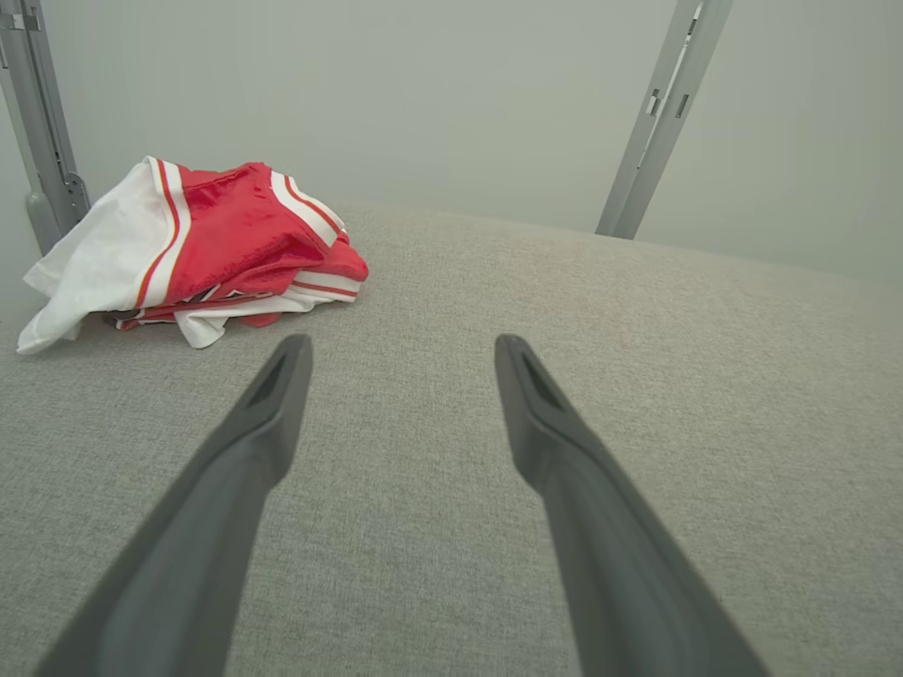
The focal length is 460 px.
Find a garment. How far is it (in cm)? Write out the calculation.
Location: (202, 247)
Endpoints: (44, 257), (350, 245)
Size in the image = √((350 - 44)² + (257 - 245)²) = 306 px
Actual size ≈ 20.0 cm
Distance = focal length · actual size / size in the image = 460 · 20.0 / 306 = 30.1 cm
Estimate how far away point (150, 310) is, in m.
0.280
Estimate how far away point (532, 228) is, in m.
0.507
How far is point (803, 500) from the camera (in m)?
0.230
